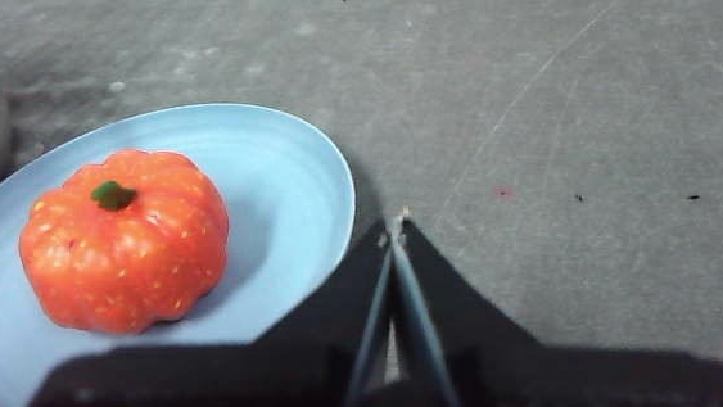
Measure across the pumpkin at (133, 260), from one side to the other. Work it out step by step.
Physical size ≈ 7.5 cm
Edges: (93, 165), (159, 319)
Size in pixels = √((159 − 93)² + (319 − 165)²) = 168 px
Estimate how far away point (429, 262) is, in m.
0.10
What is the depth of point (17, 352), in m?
0.25
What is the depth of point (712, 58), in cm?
36.7
